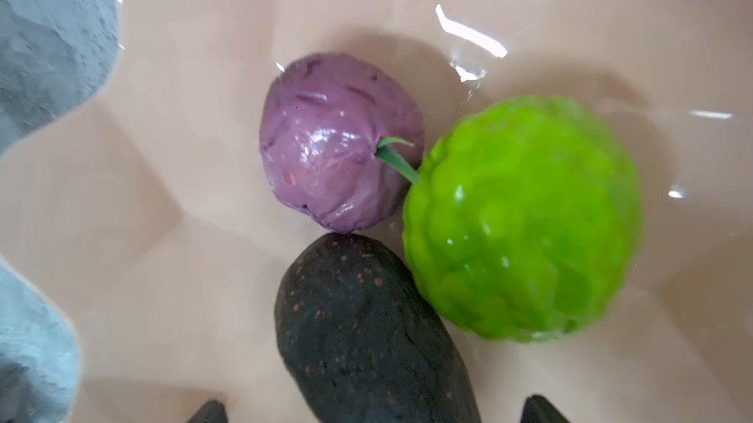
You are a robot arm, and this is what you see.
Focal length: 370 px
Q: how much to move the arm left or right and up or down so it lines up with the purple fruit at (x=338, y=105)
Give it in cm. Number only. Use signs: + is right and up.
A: [-0.8, 6.4]
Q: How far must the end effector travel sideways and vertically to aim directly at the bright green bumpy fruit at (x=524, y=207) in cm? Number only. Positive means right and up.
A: [3.7, 4.8]
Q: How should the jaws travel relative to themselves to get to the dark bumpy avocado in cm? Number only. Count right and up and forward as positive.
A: [0.2, 0.0, 1.8]
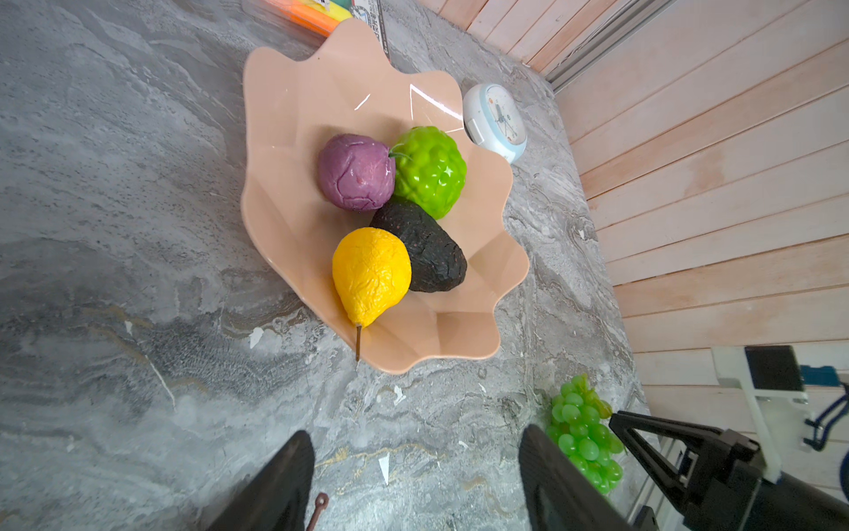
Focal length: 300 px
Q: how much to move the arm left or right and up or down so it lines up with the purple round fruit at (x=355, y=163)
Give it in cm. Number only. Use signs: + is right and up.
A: [-3.9, 6.0]
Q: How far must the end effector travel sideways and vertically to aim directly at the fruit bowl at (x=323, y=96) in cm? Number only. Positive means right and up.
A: [-6.7, 9.9]
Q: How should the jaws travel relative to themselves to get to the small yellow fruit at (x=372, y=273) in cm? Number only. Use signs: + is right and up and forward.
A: [-2.4, 0.9, 9.7]
